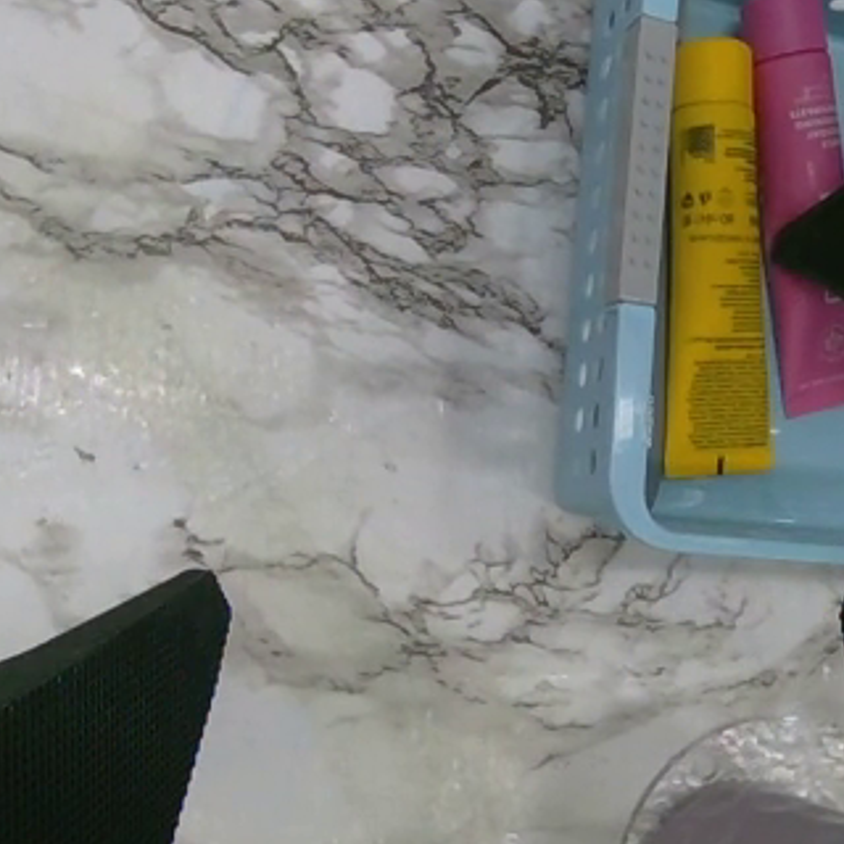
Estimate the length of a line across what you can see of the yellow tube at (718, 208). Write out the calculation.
True size ≈ 14.8 cm
Edges: (718, 40), (718, 473)
Apparent size = 473 − 40 = 433 px
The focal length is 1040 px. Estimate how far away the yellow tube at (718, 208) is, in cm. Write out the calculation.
Depth = focal length × true size ÷ apparent size = 1040 × 14.8 ÷ 433 = 35.5 cm
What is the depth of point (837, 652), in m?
0.398
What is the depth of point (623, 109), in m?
0.295
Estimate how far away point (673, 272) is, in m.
0.362
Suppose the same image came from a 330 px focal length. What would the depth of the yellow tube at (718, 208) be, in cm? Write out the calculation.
Depth = focal length × true size ÷ apparent size = 330 × 14.8 ÷ 433 = 11.3 cm
